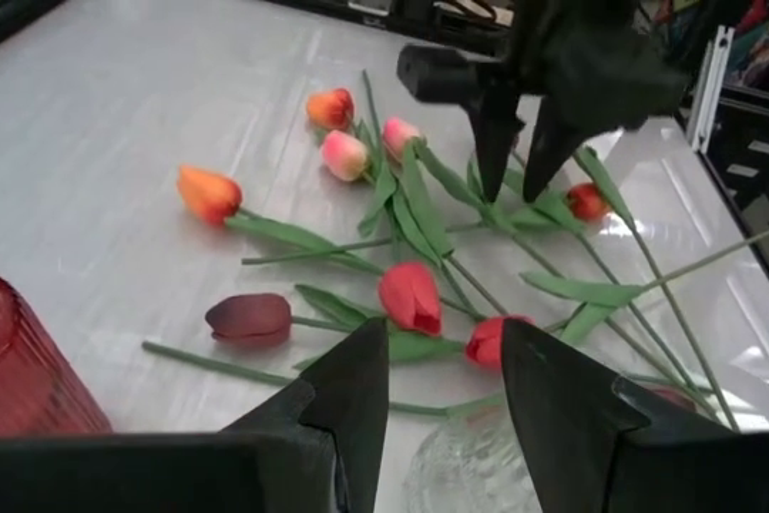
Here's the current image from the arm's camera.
required lateral move for the red vase at column 17, row 394	Left
lateral move to align with the green stem at column 323, row 325	0.060 m left
TCP lateral offset to the flower at column 409, row 298	0.007 m left
